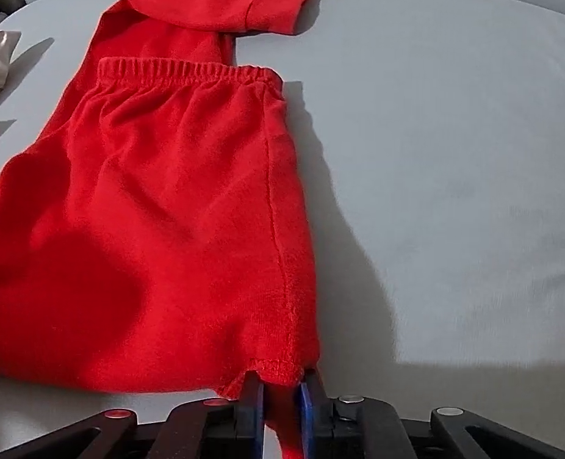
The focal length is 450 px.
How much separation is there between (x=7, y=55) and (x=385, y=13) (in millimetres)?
405

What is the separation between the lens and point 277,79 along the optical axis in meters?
0.314

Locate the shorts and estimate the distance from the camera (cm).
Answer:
(155,223), 22.4 cm

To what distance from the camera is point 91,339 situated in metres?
0.194

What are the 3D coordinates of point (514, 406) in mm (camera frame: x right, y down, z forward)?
(107, 79, 178)

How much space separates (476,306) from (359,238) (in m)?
0.071

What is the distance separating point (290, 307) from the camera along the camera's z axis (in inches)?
6.36

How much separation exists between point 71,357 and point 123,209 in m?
0.084

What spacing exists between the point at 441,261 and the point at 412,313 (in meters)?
0.035

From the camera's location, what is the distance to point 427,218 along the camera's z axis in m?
0.245

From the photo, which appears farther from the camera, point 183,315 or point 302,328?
point 183,315

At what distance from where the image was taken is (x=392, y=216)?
0.246 meters

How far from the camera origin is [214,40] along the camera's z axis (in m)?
0.370

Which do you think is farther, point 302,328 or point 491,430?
point 302,328

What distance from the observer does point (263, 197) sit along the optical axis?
22.8cm

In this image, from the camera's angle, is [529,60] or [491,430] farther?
[529,60]

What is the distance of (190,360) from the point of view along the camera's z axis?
6.57 inches

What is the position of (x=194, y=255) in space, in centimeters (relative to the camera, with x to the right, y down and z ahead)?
(-3.9, 1.1, 20.1)
